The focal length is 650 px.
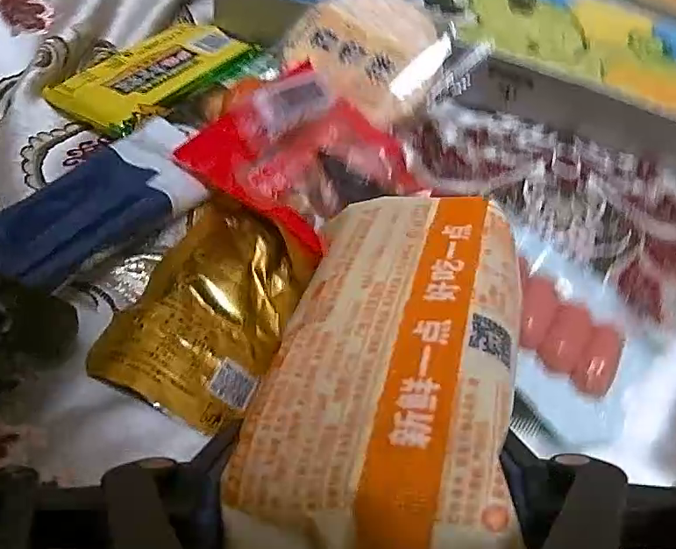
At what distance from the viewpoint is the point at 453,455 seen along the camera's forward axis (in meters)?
0.10

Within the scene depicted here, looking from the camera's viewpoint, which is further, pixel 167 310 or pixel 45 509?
pixel 167 310

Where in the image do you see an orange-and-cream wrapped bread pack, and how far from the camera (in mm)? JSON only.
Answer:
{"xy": [391, 369], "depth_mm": 111}

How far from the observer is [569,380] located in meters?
0.21

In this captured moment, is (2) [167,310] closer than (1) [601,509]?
No

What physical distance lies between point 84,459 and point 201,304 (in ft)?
0.21

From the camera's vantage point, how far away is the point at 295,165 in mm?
241

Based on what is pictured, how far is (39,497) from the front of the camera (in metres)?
0.08

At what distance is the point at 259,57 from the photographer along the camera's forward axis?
1.055 feet

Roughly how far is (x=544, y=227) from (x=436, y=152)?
6.1cm

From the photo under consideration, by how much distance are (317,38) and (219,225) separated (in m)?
0.11

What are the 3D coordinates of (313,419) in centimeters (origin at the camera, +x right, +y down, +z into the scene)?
(-0.4, 2.4, 10.6)

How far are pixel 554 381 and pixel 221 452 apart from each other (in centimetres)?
13.9

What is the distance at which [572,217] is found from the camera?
0.27m

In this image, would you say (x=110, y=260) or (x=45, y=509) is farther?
(x=110, y=260)

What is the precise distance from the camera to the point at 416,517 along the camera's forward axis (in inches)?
3.54

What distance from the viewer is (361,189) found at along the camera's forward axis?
24.0cm

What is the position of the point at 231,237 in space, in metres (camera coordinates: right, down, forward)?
(-0.038, -0.013, 0.227)
